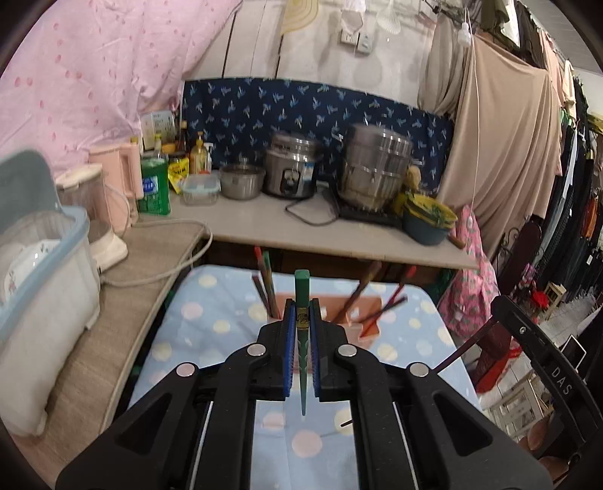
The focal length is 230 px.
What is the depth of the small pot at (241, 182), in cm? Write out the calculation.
Physical size ≈ 16.9 cm
Opposite edges: (220, 182), (263, 182)
Size in pixels = 263 − 220 = 43 px
Distance from the camera = focal length × physical size / size in pixels = 230 × 16.9 / 43 = 90.4 cm
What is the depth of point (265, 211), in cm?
83.0
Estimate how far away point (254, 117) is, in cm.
99.4
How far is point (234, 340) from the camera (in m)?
0.41
